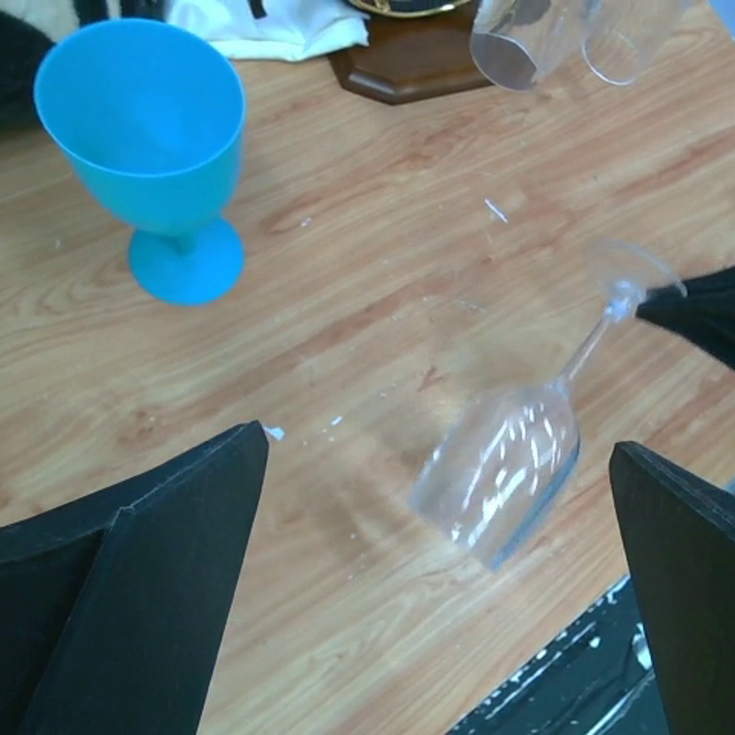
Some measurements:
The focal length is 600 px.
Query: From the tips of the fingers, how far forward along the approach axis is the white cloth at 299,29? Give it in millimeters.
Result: That'd be 424 millimeters.
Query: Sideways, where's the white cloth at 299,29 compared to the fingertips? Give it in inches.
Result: Looks like 4.7 inches to the left.
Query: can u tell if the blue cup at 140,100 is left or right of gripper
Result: Left.
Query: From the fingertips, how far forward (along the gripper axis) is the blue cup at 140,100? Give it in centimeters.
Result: About 21.7 centimeters, forward only.
